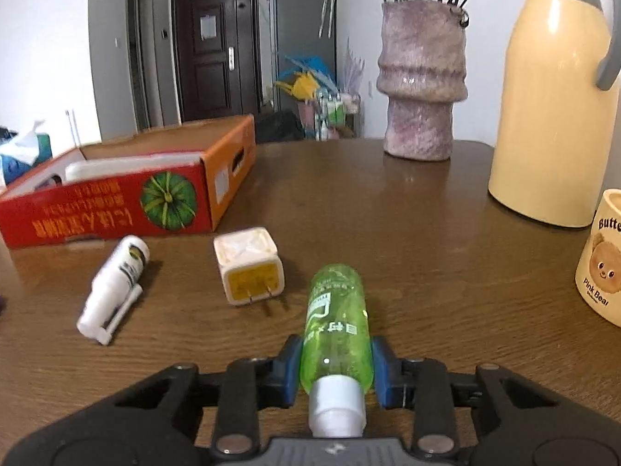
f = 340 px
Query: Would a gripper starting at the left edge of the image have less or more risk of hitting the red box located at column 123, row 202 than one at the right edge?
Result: more
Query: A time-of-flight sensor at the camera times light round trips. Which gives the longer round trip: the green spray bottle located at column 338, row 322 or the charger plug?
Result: the charger plug
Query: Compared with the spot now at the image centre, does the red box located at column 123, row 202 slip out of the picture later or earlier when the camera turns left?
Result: later
